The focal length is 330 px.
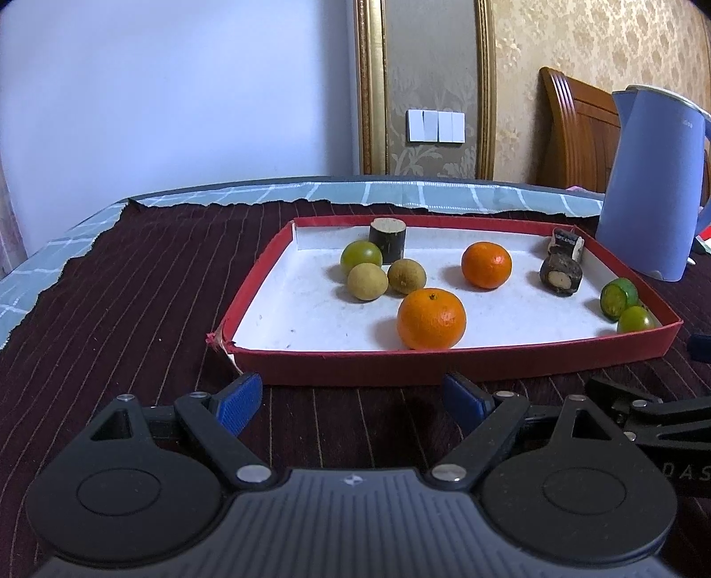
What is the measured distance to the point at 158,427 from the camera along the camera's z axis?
0.082 m

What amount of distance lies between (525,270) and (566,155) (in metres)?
0.863

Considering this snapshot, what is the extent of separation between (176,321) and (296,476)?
0.226m

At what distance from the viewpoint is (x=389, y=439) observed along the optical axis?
0.154m

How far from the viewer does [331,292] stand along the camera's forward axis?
0.267m

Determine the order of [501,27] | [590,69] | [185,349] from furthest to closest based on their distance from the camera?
1. [590,69]
2. [501,27]
3. [185,349]

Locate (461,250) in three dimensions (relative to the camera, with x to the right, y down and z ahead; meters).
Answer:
(0.112, -0.047, 0.326)

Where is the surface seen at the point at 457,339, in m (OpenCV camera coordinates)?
(0.063, 0.027, 0.193)

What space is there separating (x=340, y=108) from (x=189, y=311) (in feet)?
2.597

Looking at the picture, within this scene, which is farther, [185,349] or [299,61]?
[299,61]

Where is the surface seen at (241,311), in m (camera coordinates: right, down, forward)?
(-0.069, 0.009, 0.200)

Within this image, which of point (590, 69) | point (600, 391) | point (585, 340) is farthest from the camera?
point (590, 69)

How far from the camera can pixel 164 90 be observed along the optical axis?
0.697 m

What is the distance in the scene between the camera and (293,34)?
0.692 m

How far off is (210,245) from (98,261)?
0.181 m

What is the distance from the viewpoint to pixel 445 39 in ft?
2.257

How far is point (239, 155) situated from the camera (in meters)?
0.848

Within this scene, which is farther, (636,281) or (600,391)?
(636,281)

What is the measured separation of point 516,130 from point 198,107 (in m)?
0.978

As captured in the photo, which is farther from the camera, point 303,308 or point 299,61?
point 299,61

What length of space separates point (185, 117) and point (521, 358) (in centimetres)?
97.5

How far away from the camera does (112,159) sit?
0.752 m

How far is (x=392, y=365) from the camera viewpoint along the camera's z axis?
0.545 feet
